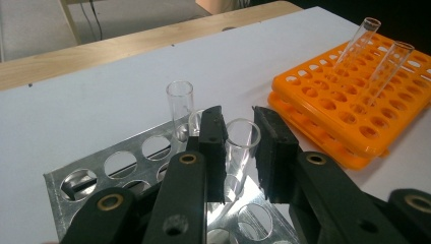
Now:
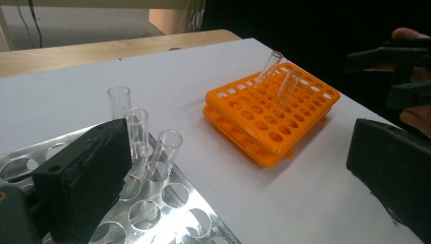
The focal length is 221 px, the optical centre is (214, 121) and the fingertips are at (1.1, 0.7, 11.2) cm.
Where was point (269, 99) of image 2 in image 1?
[354, 82]
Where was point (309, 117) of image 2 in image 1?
[412, 103]
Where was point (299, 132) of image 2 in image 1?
[400, 125]
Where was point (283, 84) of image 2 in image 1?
[382, 61]
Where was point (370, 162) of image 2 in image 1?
out of view
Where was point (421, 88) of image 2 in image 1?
out of view
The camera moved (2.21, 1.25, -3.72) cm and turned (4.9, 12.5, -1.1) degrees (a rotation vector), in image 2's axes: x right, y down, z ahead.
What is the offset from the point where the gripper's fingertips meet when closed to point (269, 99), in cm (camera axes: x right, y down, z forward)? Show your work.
Same point in image 1: (354, 82)
Lens distortion: small
Corrected for the turn = (354, 82) rotated by (-4.9, -12.5, 1.1) degrees = (293, 106)
Disparity in x = 293 - 269 = 24 px
Pixels from centre = 293 - 214 = 79 px
Depth = (focal length * move right - pixels from centre * move ahead) / disparity = (221 * 2.21 - 79 * (-3.72)) / 24 = (488.41 - (-293.88)) / 24 = 782.29 / 24 = 32.6 cm
Right of the camera = (x - centre x) * depth / focal length = (269 - 214) * 32.6 / 221 = 8.1 cm
Down from the camera = (y - centre y) * depth / focal length = (99 - 121) * 32.6 / 221 = -3.2 cm
Offset = (right, down, depth) - fingertips = (8.1, -3.2, 32.6) - (1.1, 0.7, 11.2) = (7.0, -3.9, 21.4) cm
Would the fingertips close on that exact spot? no
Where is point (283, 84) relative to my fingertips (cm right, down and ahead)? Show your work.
Same point in image 1: (382, 61)
Lens distortion: small
Corrected for the turn = (382, 61) rotated by (-4.9, -12.5, 1.1) degrees = (315, 89)
Disparity in x = 315 - 283 = 32 px
Pixels from centre = 315 - 214 = 101 px
Depth = (focal length * move right - pixels from centre * move ahead) / disparity = (221 * 2.21 - 101 * (-3.72)) / 32 = (488.41 - (-375.72)) / 32 = 864.13 / 32 = 27.0 cm
Right of the camera = (x - centre x) * depth / focal length = (283 - 214) * 27.0 / 221 = 8.4 cm
Down from the camera = (y - centre y) * depth / focal length = (84 - 121) * 27.0 / 221 = -4.5 cm
Offset = (right, down, depth) - fingertips = (8.4, -4.5, 27.0) - (1.1, 0.7, 11.2) = (7.3, -5.2, 15.8) cm
Would the fingertips close on that exact spot? no
